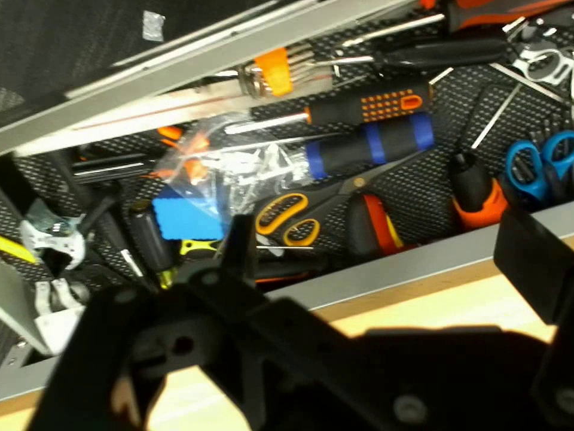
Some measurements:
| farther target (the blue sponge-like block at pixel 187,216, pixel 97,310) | The blue sponge-like block at pixel 187,216 |
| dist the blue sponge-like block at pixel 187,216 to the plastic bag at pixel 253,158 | 8.7 cm |
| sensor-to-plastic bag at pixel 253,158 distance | 42.0 cm |
